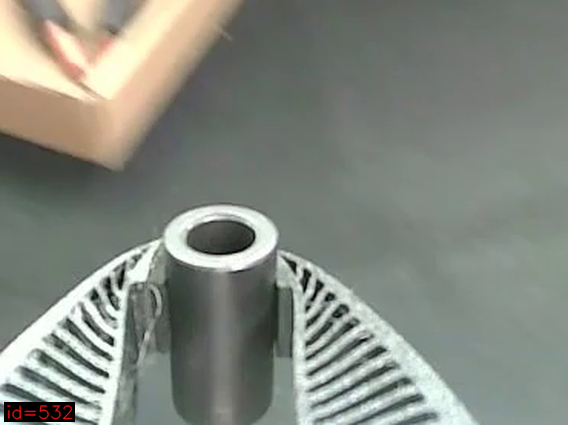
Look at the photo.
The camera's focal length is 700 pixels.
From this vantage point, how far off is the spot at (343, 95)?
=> 315mm
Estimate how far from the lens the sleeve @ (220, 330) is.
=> 122mm
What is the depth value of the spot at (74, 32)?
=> 320mm
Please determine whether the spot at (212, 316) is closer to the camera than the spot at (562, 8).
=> yes
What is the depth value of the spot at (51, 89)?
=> 239mm
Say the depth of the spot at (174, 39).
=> 293mm
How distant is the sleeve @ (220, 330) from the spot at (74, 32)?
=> 241mm
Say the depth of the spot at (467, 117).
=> 307mm
